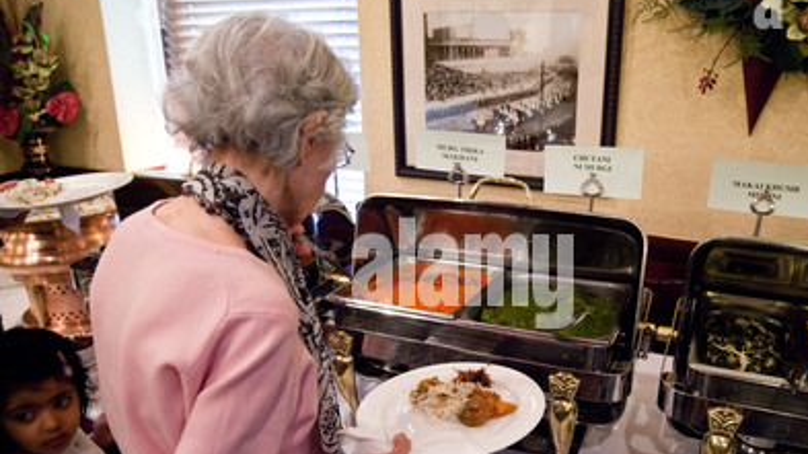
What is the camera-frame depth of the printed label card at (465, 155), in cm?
158.2
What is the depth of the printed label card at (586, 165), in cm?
144.2
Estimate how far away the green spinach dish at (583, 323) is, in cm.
146.2
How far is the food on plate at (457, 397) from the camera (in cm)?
119.6
